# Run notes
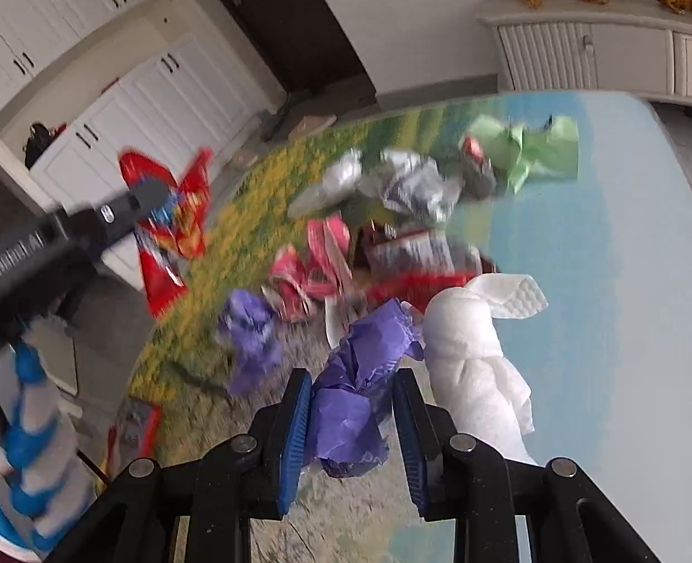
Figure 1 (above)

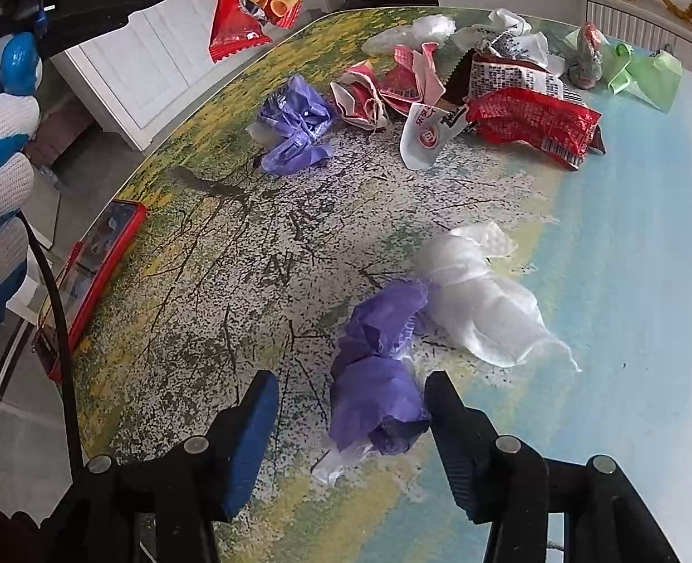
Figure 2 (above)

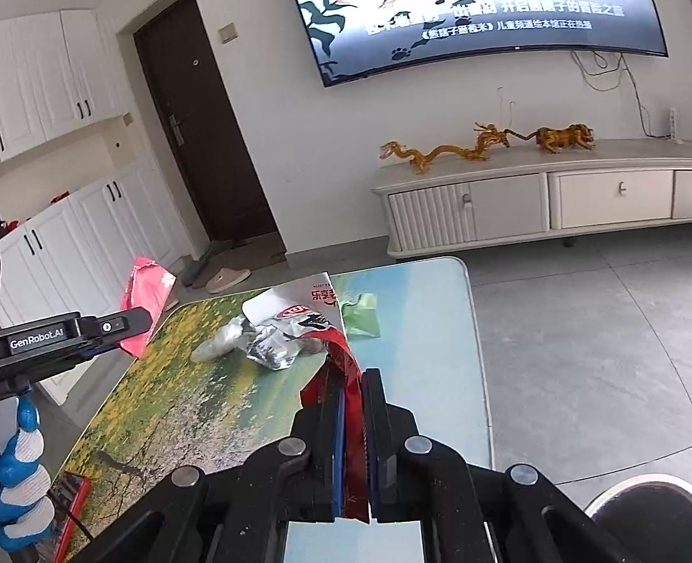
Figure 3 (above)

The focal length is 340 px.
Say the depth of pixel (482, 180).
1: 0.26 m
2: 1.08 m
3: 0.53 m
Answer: 2
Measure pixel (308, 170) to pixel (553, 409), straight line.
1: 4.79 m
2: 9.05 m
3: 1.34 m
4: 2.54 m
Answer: 3
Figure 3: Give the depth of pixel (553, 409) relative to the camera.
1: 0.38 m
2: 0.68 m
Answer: 2
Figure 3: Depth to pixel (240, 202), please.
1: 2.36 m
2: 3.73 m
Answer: 1
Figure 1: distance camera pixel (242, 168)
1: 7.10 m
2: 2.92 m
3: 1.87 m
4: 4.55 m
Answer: 3
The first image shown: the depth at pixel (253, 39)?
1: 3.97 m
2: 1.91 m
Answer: 2
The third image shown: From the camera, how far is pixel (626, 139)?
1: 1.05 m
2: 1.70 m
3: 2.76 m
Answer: 1
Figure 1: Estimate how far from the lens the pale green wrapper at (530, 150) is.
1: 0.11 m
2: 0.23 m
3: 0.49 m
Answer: 2
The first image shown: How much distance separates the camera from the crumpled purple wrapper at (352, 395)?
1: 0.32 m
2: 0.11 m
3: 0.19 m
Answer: 2
